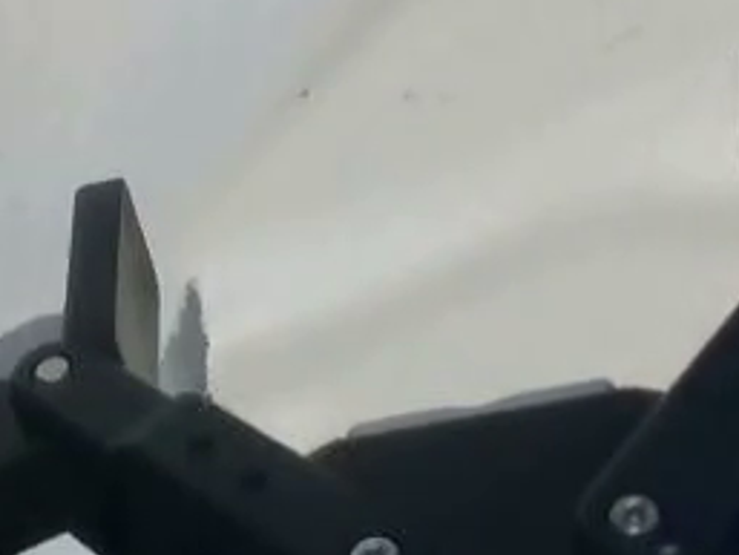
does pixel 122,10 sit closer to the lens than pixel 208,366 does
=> yes
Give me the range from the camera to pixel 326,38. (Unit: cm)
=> roughly 59.7 centimetres
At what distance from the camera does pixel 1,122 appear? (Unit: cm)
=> roughly 59.2 centimetres
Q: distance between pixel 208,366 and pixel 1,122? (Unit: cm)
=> roughly 13.6 centimetres
